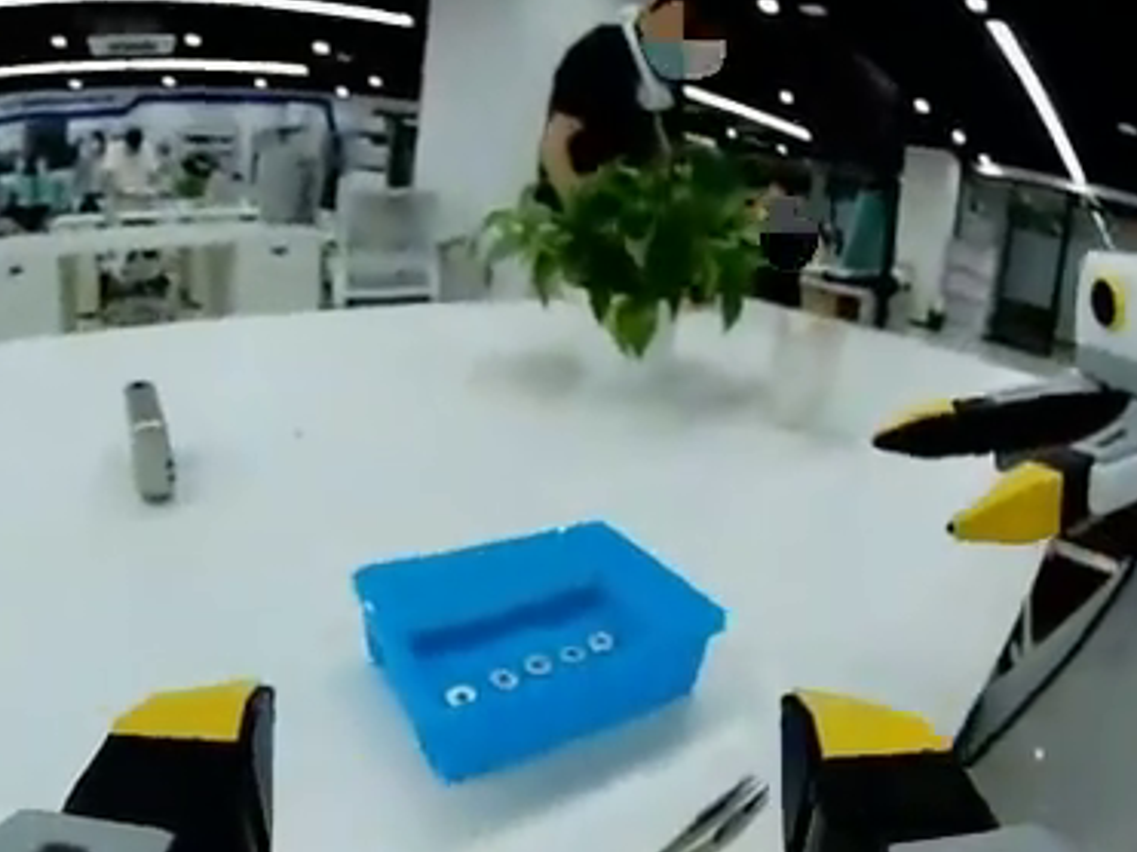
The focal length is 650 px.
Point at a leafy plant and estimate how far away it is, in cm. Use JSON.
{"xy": [654, 240], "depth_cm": 74.8}
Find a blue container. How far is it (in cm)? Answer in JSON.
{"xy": [516, 648], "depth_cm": 34.9}
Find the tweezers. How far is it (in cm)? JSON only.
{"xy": [740, 801], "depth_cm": 24.8}
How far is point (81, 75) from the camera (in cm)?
395.4
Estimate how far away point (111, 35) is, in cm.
393.9
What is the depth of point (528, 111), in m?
3.123
